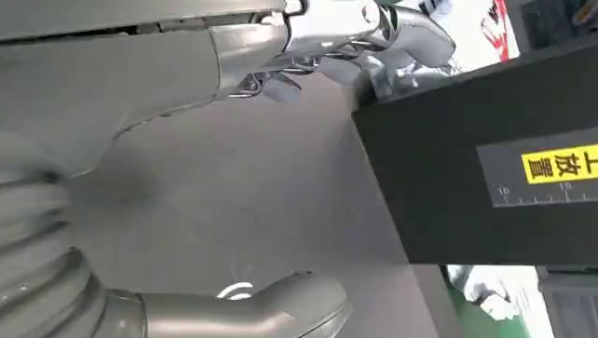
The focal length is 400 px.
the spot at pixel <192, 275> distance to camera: 204 millimeters.
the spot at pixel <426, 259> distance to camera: 327 millimeters.
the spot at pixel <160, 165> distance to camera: 200 millimeters.
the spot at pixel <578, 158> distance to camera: 221 millimeters.
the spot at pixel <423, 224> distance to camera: 316 millimeters.
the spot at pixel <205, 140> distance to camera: 220 millimeters.
